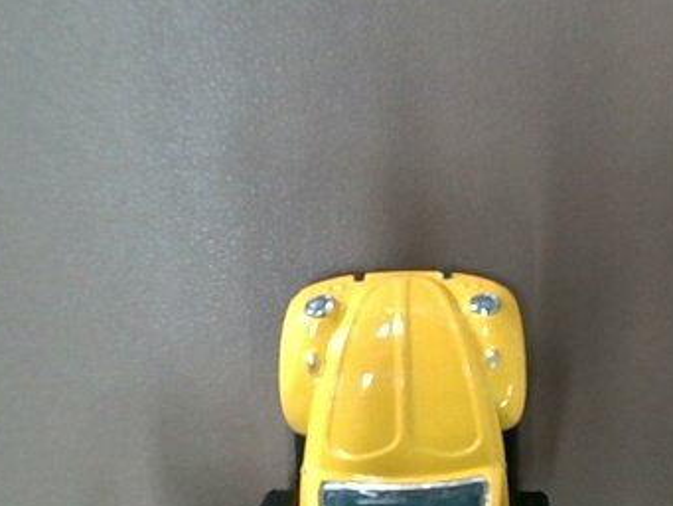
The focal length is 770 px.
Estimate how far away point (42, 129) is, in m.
0.154
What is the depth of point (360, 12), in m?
0.155
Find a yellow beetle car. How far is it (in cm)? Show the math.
Pixel: (399, 362)
Opposite edges: (300, 489), (506, 489)
Size in pixels = 506 − 300 = 206 px
True size ≈ 3.7 cm
Distance from the camera = focal length × true size ÷ size in pixels = 770 × 3.7 ÷ 206 = 13.8 cm
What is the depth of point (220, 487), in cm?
16.4
